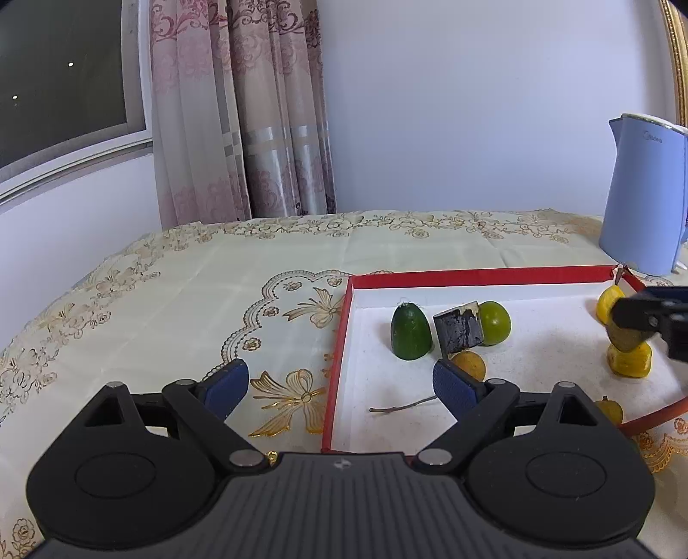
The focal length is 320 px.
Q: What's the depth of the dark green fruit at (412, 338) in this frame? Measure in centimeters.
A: 23.5 centimeters from the camera.
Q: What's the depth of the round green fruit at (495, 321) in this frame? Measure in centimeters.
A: 23.1 centimeters from the camera.
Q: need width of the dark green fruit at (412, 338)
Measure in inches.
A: It measures about 1.2 inches.
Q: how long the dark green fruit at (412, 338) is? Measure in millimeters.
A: Maybe 44 millimeters.
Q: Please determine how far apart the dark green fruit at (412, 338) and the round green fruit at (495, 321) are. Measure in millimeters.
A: roughly 69 millimeters
